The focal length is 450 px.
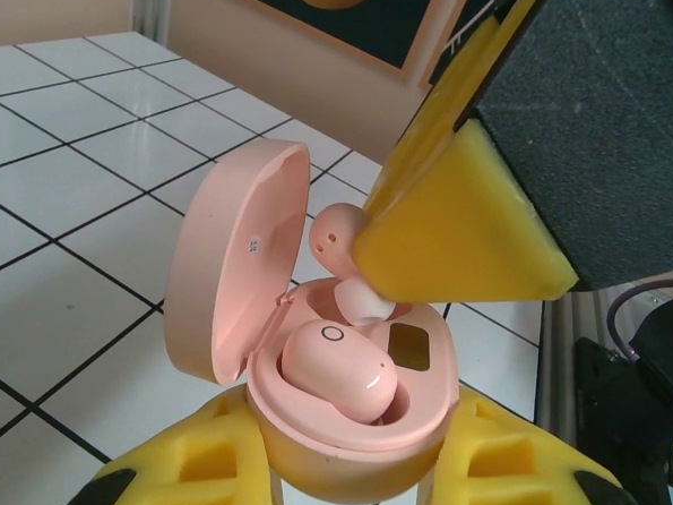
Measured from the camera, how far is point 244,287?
3.70 inches

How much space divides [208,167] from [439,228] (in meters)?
0.445

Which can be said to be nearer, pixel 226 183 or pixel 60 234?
pixel 226 183

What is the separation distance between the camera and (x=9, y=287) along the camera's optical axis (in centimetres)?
30.1

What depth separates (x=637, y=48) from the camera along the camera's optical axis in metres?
0.063

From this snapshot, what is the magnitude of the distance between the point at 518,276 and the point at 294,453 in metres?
0.047

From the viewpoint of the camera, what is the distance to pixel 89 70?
0.557 metres

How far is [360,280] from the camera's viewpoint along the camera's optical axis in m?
0.096

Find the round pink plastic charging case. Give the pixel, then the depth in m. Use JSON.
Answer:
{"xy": [239, 268], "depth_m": 0.091}

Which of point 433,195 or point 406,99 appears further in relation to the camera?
point 406,99

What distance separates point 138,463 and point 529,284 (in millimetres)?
68

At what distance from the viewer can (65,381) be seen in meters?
0.267

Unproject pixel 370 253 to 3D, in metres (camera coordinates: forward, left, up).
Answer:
(0.090, -0.007, 0.000)

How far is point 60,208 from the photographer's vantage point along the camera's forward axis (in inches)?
14.52

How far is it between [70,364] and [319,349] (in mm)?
263

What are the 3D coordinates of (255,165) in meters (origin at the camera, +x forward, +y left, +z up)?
(0.070, 0.013, 0.014)

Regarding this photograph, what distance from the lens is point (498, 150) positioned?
69mm

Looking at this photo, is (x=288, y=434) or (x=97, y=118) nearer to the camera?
(x=288, y=434)
